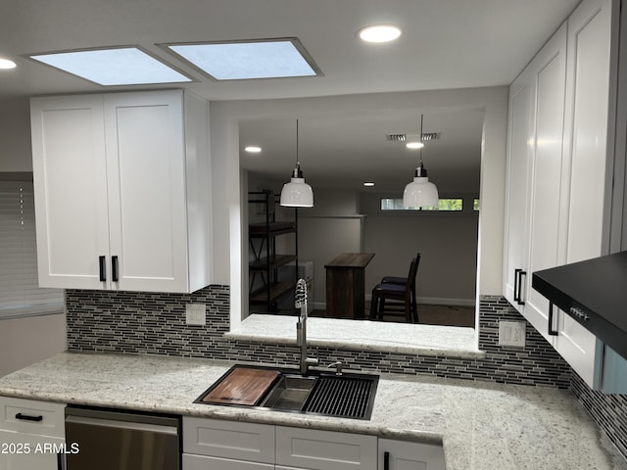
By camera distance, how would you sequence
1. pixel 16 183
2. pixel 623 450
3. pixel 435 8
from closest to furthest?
1. pixel 435 8
2. pixel 623 450
3. pixel 16 183

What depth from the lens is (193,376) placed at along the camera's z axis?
217cm

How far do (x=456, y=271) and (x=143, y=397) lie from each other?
7.49 m

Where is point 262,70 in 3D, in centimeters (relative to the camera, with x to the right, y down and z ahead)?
(-21, -68, 173)

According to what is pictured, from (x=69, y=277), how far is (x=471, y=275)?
7611 mm

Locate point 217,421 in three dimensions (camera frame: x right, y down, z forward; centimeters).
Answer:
(-41, 80, 181)

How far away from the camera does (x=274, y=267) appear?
5.87 metres

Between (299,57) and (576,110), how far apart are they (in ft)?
3.09

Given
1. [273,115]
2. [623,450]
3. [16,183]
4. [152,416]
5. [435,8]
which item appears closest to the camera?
[435,8]

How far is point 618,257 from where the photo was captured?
3.02 feet

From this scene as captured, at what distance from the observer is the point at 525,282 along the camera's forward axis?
5.29 ft

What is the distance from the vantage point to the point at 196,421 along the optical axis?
1827 millimetres

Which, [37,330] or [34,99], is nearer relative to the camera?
[34,99]

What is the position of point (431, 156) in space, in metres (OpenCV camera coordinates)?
(1.03, -0.69, 3.67)

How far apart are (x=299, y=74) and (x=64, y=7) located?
0.88 metres

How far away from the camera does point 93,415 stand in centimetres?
190

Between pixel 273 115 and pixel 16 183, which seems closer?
pixel 273 115

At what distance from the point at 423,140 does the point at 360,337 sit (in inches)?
58.3

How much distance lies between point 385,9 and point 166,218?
4.60ft

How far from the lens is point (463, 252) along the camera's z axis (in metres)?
8.39

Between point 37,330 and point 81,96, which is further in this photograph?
point 37,330

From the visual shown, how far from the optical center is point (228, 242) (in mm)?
2326

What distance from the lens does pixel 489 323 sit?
6.91 feet
